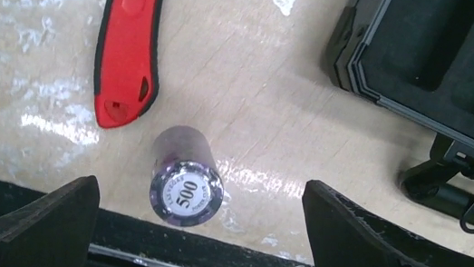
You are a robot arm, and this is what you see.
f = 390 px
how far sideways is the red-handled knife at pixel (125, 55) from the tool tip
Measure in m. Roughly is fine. left: 0.05 m
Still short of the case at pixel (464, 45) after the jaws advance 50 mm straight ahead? yes
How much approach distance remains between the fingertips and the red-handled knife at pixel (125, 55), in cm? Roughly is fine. 10 cm
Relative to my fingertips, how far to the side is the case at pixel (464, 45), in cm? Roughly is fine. right: 15 cm
